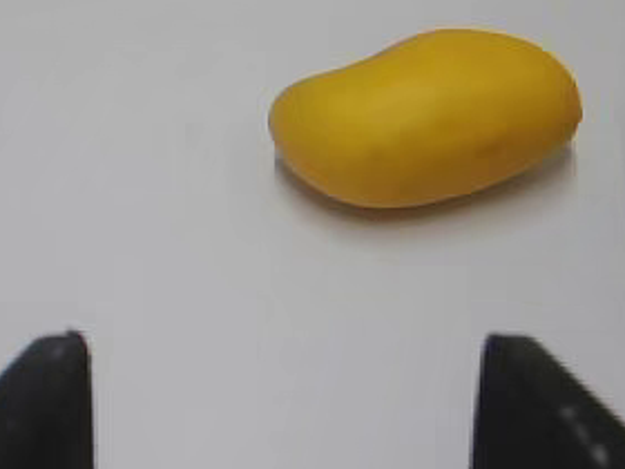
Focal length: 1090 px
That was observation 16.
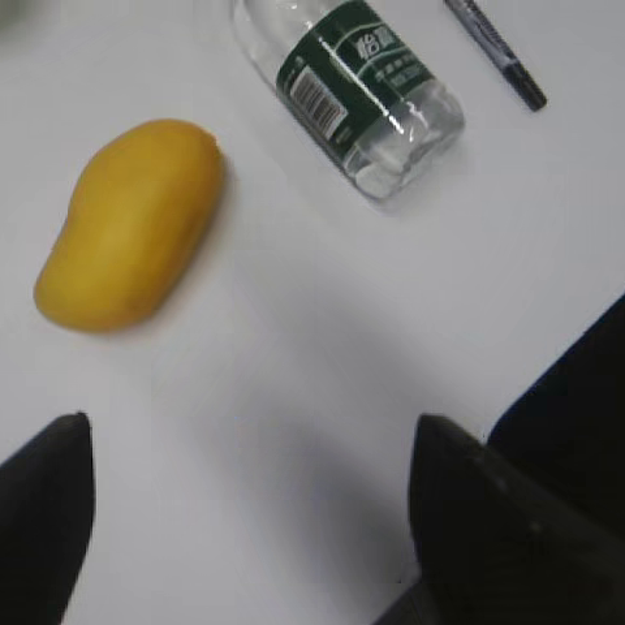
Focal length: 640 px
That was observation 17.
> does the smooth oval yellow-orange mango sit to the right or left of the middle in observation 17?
left
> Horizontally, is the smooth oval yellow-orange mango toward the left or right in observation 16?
right
